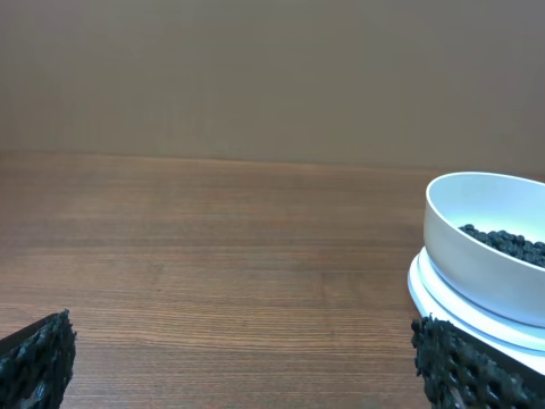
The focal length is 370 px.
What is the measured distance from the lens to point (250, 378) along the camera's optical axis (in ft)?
0.88

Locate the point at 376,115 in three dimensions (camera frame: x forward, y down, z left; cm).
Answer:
(59.9, -14.3, -16.5)

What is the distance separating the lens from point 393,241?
1.453 ft

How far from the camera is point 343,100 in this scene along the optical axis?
58.4cm

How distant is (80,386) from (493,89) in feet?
2.17

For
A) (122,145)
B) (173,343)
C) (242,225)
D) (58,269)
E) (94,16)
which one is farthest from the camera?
(122,145)

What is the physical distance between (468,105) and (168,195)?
487 millimetres

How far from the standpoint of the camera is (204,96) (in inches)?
22.30

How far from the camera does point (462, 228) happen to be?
1.241 feet

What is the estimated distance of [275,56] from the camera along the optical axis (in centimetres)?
54.6

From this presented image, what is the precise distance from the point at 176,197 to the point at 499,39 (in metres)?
0.52

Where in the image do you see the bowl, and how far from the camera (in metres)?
(509, 267), 0.255 metres

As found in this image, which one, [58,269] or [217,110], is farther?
[217,110]

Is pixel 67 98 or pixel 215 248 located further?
pixel 67 98

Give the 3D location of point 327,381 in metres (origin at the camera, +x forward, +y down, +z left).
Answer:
(0.273, 0.130, -0.040)

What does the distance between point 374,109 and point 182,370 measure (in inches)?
18.99

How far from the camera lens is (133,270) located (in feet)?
1.17

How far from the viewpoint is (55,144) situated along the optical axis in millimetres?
586
